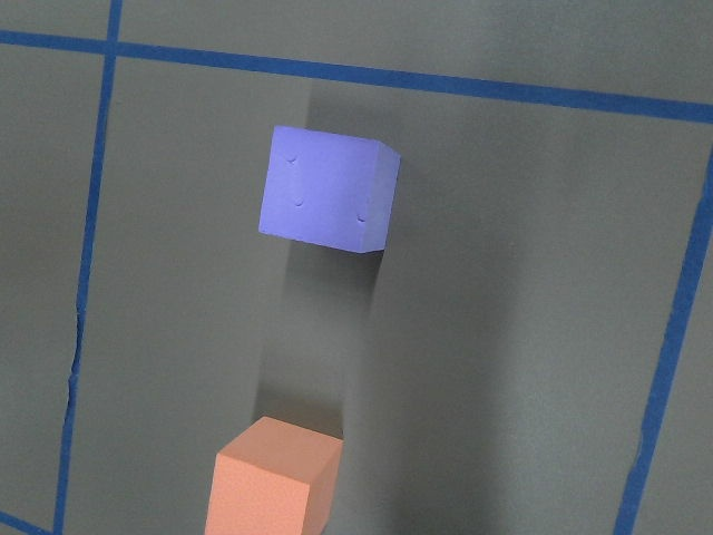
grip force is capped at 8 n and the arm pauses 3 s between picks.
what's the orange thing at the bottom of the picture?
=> it's an orange block, partly cut off by the edge of the photo.
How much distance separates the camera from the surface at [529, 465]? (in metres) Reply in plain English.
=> I'd estimate 0.317 m.
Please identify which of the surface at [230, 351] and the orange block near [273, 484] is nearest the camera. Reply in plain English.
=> The orange block near [273, 484] is closer to the camera.
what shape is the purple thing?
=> roughly a cube
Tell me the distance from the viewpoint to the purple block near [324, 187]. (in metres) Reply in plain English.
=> The purple block near [324, 187] sits about 0.277 m away.
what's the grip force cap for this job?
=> the grip force is capped at 8 n.
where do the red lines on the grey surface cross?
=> the lines are blue, crossing at top left
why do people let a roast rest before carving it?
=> resting helps the meat hold onto its juices when it's cut.
